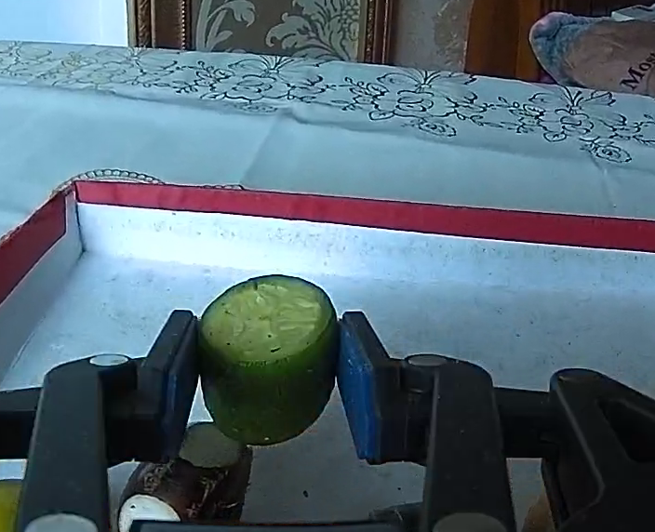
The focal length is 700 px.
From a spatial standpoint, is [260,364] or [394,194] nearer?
[260,364]

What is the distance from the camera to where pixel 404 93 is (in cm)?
51.5

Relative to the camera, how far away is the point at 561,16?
1.065 metres

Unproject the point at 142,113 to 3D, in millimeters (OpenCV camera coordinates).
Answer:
(-122, -100, 442)

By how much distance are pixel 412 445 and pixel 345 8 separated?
946 millimetres

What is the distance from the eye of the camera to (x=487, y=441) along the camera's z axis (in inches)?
3.33

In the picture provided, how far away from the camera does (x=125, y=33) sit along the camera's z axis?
0.799 m

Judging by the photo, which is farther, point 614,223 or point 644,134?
point 644,134

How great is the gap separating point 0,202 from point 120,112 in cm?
13.7

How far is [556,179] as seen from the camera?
0.402 meters

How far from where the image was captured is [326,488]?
0.204 metres

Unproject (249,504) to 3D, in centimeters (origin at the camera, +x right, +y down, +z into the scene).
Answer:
(-2.2, 7.1, 19.7)

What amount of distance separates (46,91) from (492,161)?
0.316 metres

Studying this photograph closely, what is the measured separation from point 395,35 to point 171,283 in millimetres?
932

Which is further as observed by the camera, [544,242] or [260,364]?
[544,242]

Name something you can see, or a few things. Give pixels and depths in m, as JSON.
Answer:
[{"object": "green cucumber chunk", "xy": [269, 360], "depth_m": 0.141}, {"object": "red-rimmed white tray", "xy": [422, 217], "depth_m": 0.284}]

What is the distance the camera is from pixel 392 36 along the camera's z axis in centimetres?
110.7

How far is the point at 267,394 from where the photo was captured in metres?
0.145
